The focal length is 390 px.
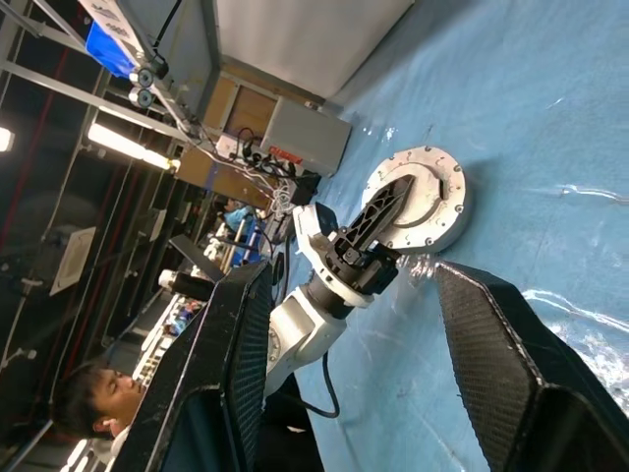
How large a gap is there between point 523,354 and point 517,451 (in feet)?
0.058

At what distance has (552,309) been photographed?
0.657ft

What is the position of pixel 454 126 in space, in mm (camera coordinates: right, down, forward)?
(136, -105, 367)

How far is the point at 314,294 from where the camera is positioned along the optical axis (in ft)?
1.057

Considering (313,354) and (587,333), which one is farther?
(313,354)

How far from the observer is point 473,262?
27.2cm

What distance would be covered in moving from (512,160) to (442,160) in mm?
48

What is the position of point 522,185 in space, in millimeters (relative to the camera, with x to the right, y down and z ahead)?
(138, -34, 254)

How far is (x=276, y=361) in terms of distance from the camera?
1.012ft

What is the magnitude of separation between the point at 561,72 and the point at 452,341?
9.69 inches

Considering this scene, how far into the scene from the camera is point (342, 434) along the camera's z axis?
0.360 metres

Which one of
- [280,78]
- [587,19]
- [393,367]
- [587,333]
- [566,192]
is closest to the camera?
[587,333]

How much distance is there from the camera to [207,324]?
7.2 cm

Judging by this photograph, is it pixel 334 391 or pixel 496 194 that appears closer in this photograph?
pixel 496 194

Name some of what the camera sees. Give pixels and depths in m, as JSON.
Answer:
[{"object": "person", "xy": [92, 398], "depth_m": 0.955}, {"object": "lid", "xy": [419, 198], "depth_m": 0.291}]

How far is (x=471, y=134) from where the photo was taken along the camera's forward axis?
1.096 feet

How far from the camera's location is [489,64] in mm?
345

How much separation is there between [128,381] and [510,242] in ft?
3.451
